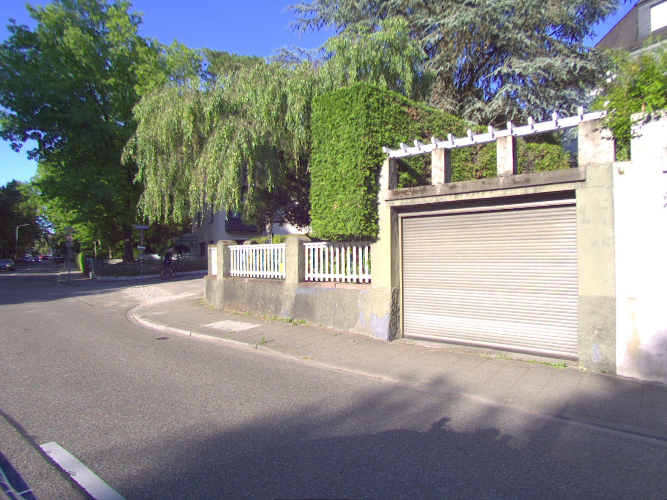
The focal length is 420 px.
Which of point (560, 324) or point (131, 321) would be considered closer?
point (560, 324)

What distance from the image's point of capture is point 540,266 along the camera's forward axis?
6348mm

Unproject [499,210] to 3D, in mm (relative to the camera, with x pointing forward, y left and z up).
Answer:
(6646, -2610, 608)

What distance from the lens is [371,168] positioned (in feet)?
24.5

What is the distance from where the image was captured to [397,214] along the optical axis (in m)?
7.71

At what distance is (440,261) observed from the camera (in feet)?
24.1

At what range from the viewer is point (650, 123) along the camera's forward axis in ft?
17.3

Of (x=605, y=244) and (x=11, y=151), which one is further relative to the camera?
(x=11, y=151)

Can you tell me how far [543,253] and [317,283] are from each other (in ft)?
15.4

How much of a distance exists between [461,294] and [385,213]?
6.28ft

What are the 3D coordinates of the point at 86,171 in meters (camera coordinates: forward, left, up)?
(23.11, 13.95, 4.34)

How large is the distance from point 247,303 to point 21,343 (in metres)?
4.51

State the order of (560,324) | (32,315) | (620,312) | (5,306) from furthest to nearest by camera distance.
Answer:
(5,306)
(32,315)
(560,324)
(620,312)

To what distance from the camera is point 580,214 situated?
605cm

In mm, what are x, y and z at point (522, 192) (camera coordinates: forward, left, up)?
(6144, -2745, 816)

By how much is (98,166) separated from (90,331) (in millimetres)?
21888

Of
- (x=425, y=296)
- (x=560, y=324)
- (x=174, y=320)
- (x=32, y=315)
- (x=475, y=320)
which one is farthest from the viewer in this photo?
(x=32, y=315)

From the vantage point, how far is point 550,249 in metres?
6.26

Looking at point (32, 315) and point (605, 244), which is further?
point (32, 315)

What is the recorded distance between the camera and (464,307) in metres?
7.05

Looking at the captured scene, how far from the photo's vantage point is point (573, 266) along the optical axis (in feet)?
19.9

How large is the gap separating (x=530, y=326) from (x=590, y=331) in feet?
2.88

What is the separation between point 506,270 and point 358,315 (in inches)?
107
